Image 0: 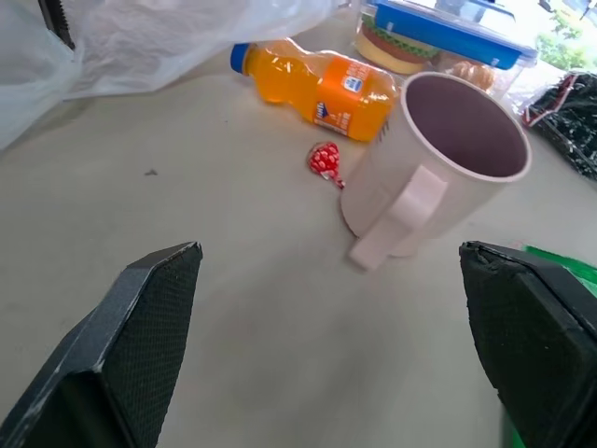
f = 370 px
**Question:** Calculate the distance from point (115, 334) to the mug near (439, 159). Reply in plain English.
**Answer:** I'd say 165 millimetres.

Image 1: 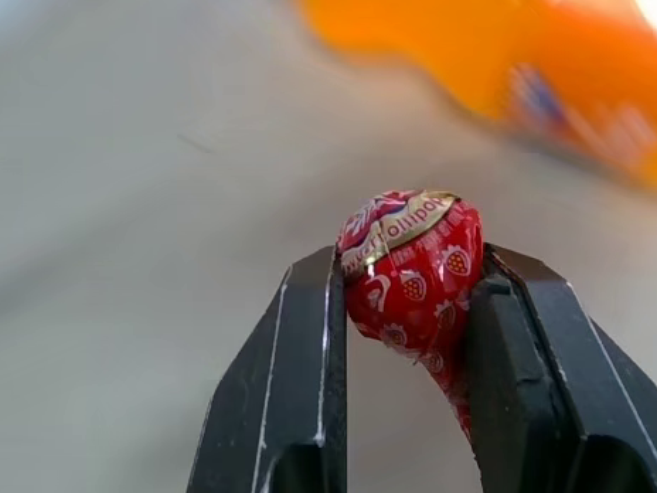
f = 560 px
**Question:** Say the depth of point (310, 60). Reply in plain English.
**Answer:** Around 154 millimetres.

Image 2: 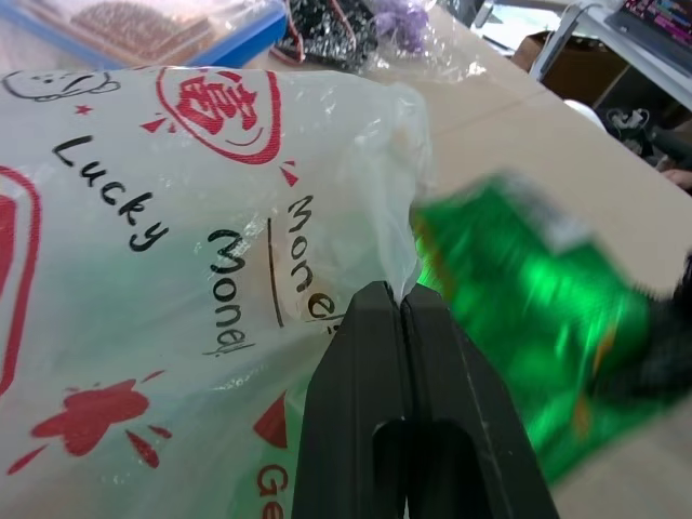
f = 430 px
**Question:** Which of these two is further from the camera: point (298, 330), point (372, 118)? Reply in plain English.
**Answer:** It's point (372, 118).

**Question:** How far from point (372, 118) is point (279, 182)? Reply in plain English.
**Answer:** It's about 35 millimetres.

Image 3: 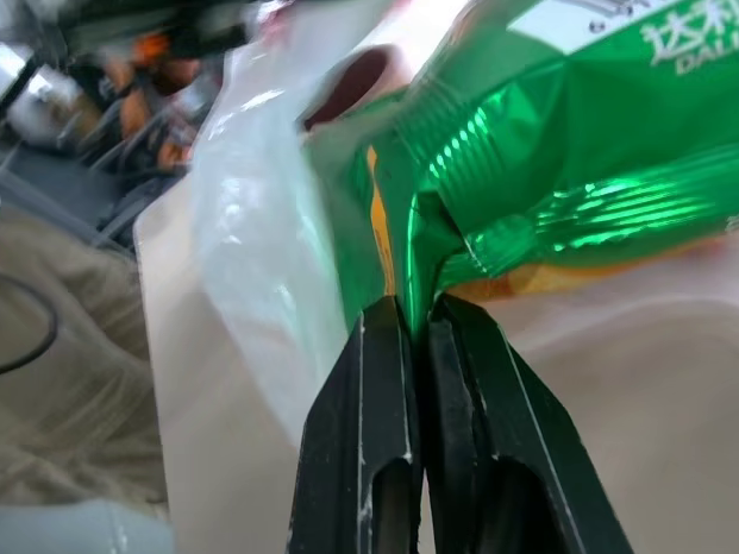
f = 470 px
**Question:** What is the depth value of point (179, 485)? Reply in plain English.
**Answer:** Looks like 282 millimetres.

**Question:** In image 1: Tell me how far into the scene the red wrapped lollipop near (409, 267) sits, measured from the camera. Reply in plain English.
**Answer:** Estimated at 83 millimetres.

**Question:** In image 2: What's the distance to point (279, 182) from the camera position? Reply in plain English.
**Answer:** That's 125 millimetres.

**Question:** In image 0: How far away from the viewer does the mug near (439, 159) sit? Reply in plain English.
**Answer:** I'd say 180 millimetres.

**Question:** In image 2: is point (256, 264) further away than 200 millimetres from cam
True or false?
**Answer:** false

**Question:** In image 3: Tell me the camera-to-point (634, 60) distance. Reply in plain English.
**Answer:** Maybe 70 millimetres.

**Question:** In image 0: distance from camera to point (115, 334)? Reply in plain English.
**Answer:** 60 millimetres.

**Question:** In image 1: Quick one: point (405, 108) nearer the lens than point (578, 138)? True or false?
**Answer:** false

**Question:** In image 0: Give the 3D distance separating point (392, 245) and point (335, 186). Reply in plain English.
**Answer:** Just about 85 millimetres.

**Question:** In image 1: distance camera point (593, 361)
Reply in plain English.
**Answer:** Approximately 63 millimetres.

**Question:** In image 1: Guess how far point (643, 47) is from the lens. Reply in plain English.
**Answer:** 106 millimetres from the camera.

